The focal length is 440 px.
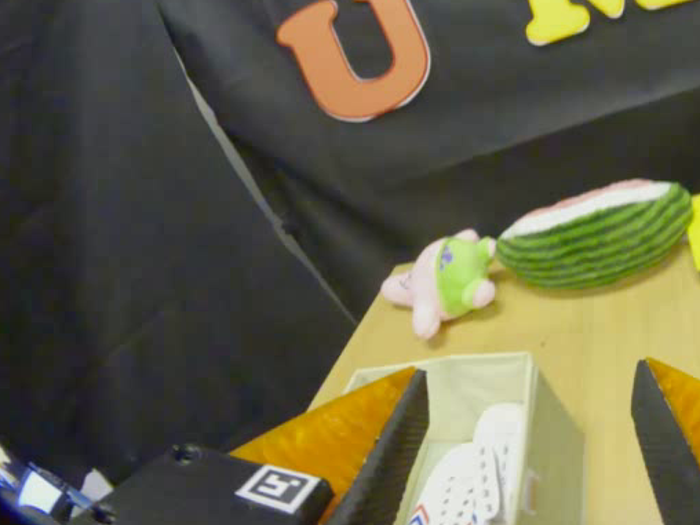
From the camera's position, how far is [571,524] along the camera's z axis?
0.295m

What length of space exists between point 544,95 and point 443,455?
66.6 centimetres

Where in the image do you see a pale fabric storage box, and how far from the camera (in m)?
[551, 480], 0.294 m

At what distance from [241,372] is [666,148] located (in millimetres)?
1097

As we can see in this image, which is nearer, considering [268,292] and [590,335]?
[590,335]

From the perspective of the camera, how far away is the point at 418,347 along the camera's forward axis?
702 millimetres

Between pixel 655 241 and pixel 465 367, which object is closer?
pixel 465 367

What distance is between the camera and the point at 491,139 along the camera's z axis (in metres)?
0.750

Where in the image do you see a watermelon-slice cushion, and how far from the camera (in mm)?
(597,236), 503 mm

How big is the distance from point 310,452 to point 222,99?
984 millimetres

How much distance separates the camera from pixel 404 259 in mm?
1037

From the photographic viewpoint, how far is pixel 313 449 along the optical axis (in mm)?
112

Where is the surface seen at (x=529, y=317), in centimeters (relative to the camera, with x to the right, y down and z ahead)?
(25.7, 9.8, 61.3)

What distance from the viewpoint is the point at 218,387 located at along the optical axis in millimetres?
1027

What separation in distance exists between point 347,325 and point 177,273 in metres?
0.512

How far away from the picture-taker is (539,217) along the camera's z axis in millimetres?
564

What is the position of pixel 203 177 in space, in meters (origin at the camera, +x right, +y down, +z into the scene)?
(-0.364, -0.205, 1.000)

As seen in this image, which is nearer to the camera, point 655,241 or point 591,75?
point 655,241

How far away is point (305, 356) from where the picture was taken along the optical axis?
1.167 meters
